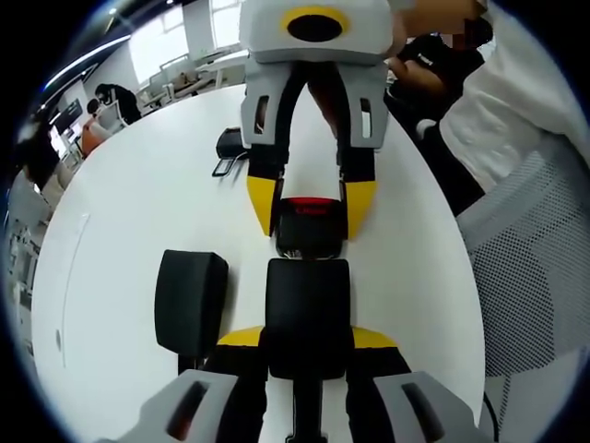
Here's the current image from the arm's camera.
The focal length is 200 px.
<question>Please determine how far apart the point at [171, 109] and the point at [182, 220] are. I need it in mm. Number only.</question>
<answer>511</answer>
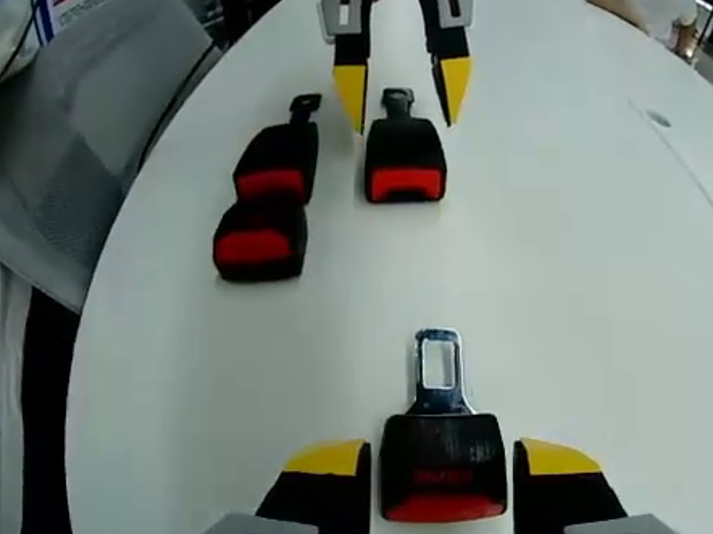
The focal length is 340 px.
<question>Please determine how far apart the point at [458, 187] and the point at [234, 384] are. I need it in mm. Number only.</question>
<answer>190</answer>
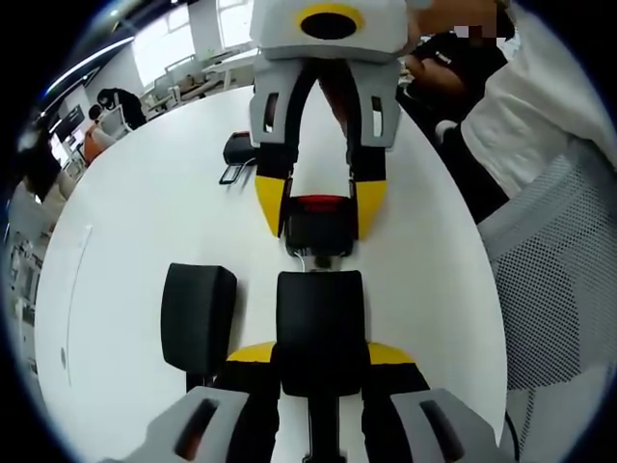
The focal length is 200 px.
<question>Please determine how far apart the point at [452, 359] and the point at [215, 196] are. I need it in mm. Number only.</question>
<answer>261</answer>
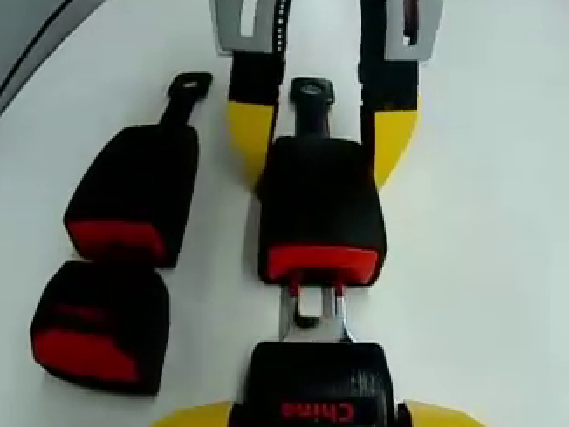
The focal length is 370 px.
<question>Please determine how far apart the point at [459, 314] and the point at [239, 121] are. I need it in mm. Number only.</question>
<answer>136</answer>
